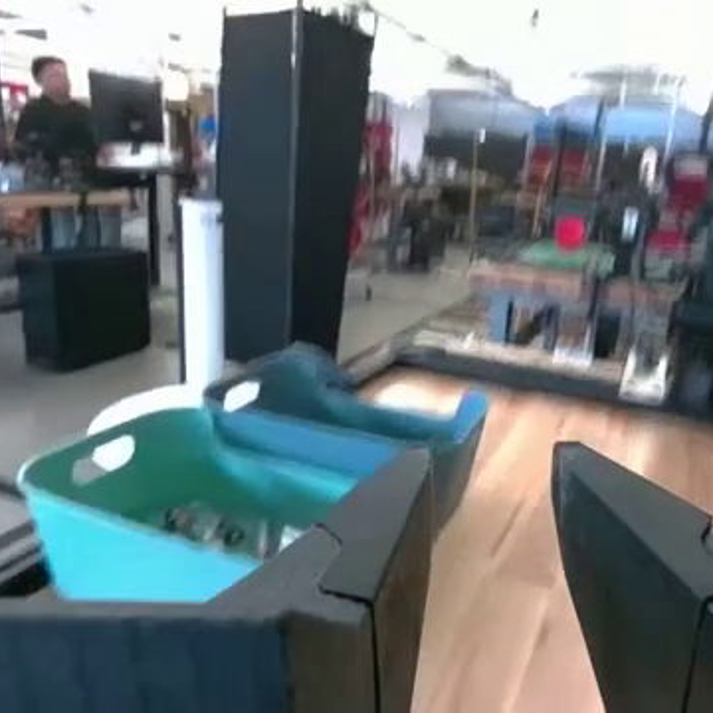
[INFO] left or right from the fingertips to the teal bin at [117, 561]: Left.
[INFO] the teal bin at [117, 561] offset from the jaw tips along pointing direction: 162 mm.
